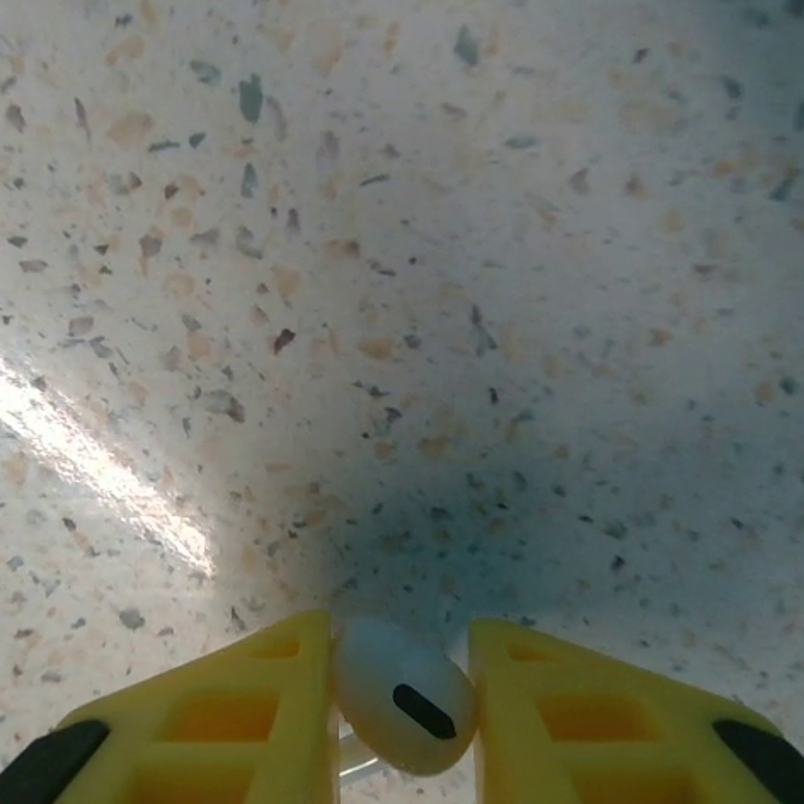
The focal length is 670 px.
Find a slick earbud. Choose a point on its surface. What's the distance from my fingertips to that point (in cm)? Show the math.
Where the fingertips would meet: at (405, 649), depth: about 9.3 cm
Slick earbud: at (401, 717), depth: about 8.2 cm
Ahead = object depth - fingertip depth = 8.2 - 9.3 = -1.1 cm
Right of the fingertips: about -0.1 cm
Down from the fingertips: about 0.4 cm
Distance = sqrt(ahead^2 + right^2 + down^2) = sqrt((-1.1)^2 + (-0.1)^2 + 0.4^2) = 1.2 cm
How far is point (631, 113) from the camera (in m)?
0.082
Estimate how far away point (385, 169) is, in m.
0.082
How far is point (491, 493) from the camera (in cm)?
9.6
